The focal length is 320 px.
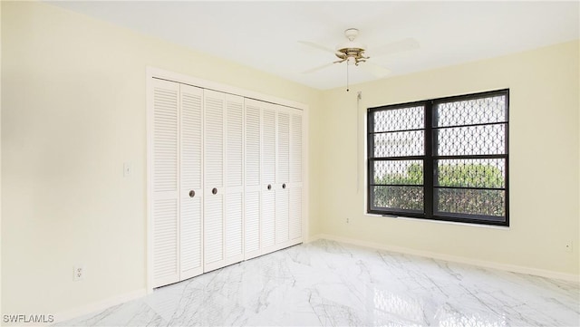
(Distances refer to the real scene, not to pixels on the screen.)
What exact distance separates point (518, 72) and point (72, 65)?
4413 mm

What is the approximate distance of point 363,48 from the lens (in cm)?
274

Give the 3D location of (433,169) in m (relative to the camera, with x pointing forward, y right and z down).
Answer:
(4.22, 1.89, 0.08)

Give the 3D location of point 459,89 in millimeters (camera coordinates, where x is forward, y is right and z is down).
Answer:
(3951, 2097, -917)

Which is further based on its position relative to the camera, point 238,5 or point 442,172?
point 442,172

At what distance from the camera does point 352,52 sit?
2785 millimetres

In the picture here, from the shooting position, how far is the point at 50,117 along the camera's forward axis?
2447 mm

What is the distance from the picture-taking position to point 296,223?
4.84 meters

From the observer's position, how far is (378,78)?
4551 mm

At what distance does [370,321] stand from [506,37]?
294 centimetres

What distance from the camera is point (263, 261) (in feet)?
13.1

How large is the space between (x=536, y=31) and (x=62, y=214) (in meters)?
4.42

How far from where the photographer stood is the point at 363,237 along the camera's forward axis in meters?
4.75

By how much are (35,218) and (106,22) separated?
5.58 ft

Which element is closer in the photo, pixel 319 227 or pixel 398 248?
pixel 398 248

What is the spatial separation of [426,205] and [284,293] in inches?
93.2

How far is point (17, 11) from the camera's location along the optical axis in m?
2.33

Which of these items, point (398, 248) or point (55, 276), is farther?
point (398, 248)

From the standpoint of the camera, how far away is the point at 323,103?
5.23m

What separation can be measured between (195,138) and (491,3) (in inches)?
114

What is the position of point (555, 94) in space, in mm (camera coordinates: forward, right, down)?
(3363, 2785, -724)

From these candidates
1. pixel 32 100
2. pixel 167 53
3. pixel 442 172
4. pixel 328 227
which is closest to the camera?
pixel 32 100

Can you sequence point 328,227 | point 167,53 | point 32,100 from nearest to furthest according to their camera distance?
point 32,100 < point 167,53 < point 328,227
